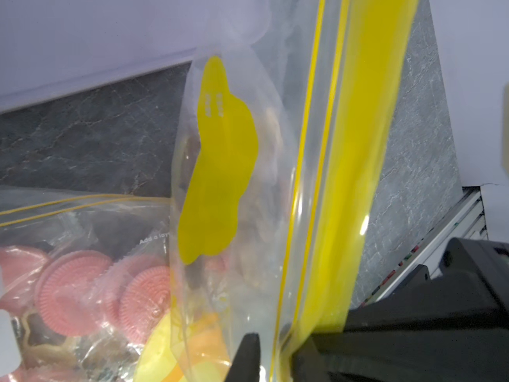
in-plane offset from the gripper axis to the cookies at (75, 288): Left by 117 millimetres and down by 28 millimetres.
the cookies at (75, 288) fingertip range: 132 millimetres.
